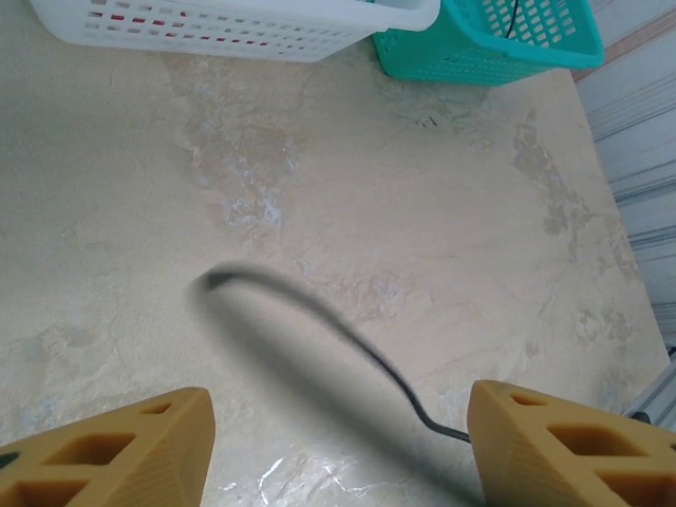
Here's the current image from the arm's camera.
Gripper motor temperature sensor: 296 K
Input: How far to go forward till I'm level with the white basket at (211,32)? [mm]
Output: About 209 millimeters
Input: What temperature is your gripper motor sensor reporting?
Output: My gripper motor temperature sensor reads 296 K.
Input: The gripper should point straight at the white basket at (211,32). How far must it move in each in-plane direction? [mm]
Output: Left by 76 millimeters, up by 82 millimeters
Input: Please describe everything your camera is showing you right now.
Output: I'm looking down at a worn beige surface, with my two tan gripper fingers at the bottom corners of the view. At the top there is a white plastic basket next to a teal one, both with perforated sides. A dark, cable-like thing, blurred toward its far end, stretches across the middle, and a striped light-coloured material is visible at the right.
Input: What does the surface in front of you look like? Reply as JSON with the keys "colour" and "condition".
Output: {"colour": "beige", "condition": "worn, with scuffed and discoloured patches"}
